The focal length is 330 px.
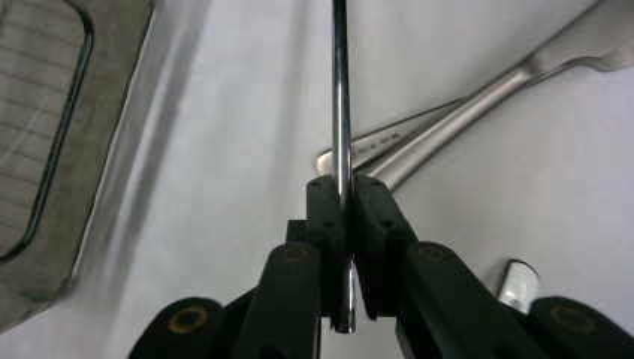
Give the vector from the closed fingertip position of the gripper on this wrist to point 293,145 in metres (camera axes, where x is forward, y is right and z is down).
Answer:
(0.030, -0.020, -0.022)

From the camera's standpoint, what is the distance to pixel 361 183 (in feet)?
0.317

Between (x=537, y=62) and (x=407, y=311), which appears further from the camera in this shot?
(x=537, y=62)

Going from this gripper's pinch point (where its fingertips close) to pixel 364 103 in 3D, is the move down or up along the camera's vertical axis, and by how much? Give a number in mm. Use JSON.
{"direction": "up", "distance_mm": 41}

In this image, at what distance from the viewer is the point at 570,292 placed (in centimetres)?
15.0

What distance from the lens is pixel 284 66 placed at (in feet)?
0.467

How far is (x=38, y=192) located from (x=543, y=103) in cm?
20.3

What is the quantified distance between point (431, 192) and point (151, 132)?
0.416ft

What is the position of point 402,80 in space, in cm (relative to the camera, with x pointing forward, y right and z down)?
(14.4, 3.8, -4.4)

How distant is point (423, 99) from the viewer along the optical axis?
0.145 meters

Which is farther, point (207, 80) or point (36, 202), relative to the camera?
point (207, 80)

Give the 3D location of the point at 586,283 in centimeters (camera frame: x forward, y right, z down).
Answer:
(15.0, 12.6, 4.8)

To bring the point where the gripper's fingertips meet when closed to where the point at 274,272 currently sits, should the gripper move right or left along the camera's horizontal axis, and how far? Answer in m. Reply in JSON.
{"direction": "left", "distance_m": 0.018}

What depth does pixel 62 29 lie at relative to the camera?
0.097 m

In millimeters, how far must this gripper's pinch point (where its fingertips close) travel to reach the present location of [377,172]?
37

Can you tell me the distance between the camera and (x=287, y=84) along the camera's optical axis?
0.469 feet

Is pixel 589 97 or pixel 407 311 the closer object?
pixel 407 311

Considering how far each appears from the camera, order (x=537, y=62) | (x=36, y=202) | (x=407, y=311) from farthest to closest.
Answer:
(x=537, y=62)
(x=36, y=202)
(x=407, y=311)

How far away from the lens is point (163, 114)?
142mm

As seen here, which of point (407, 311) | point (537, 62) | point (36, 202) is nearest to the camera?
point (407, 311)

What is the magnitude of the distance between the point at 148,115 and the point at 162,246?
5.8 cm

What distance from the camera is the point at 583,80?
0.146m

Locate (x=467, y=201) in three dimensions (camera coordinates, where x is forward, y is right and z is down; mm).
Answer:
(147, 68, 10)

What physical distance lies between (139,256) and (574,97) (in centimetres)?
20.9

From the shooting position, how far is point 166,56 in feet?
0.462

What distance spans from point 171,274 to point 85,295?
0.039m

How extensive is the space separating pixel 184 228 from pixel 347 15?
0.118 m
